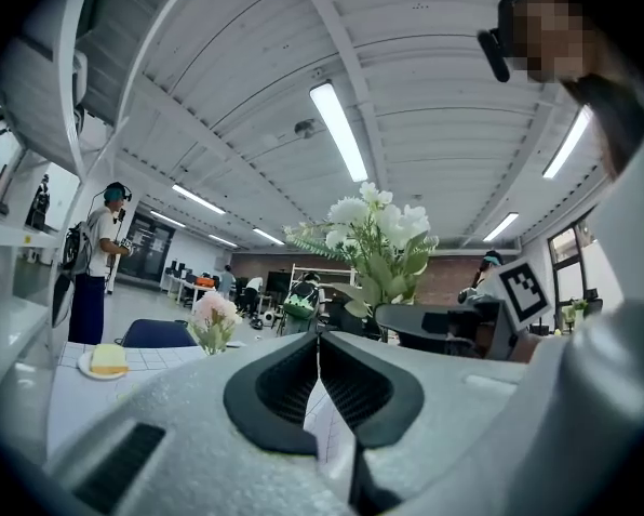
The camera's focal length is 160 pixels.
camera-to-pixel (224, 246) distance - 15.7 feet
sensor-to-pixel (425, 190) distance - 7.6 feet
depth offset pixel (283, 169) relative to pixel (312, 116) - 2.9 feet
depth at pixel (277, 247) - 15.4 feet
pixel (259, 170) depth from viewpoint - 7.8 feet
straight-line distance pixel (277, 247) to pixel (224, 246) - 6.1 feet
